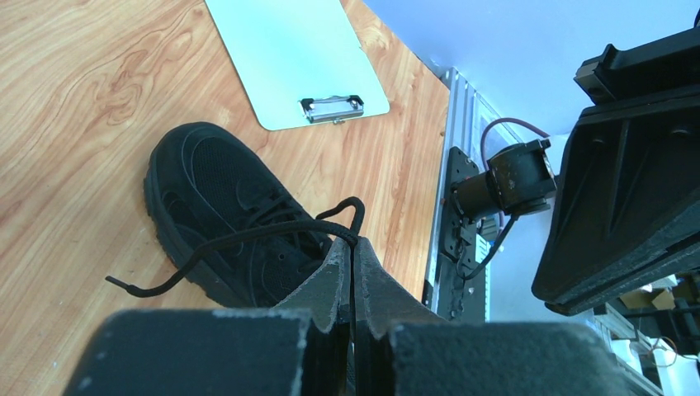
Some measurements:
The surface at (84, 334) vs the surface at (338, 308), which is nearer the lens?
The surface at (338, 308)
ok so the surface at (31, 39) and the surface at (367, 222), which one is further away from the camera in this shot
The surface at (367, 222)
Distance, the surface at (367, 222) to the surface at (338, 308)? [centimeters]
33.6 centimeters
